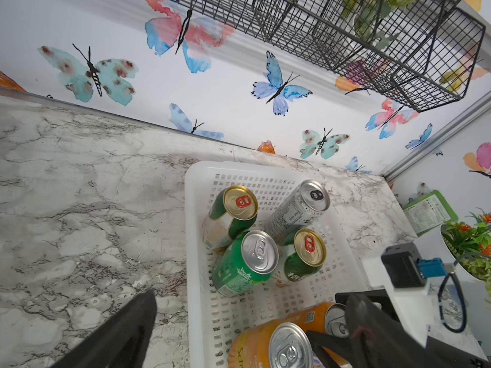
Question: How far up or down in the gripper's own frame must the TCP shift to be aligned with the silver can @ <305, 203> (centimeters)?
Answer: The gripper's vertical error to the silver can @ <305, 203>, expressed in its own frame, is 6.7 cm down.

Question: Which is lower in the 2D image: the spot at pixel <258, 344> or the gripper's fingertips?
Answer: The spot at pixel <258, 344> is lower in the 2D image.

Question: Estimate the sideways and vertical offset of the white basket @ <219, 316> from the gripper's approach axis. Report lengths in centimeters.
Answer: Shift 4.6 cm to the left and 21.4 cm down.

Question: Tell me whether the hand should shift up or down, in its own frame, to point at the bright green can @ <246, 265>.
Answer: Move the gripper down.

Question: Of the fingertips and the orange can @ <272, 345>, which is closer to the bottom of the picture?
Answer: The orange can @ <272, 345> is closer to the bottom edge than the fingertips.

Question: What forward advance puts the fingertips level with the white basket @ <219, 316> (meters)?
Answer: 0.133 m or so.

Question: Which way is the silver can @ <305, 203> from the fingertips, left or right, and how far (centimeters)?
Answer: Estimate: 8.1 cm to the right.

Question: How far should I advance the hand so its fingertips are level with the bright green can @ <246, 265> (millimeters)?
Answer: 119 mm ahead.

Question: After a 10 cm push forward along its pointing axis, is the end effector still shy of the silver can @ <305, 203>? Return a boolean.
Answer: true

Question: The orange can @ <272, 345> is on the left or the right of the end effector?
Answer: Right, no doubt.

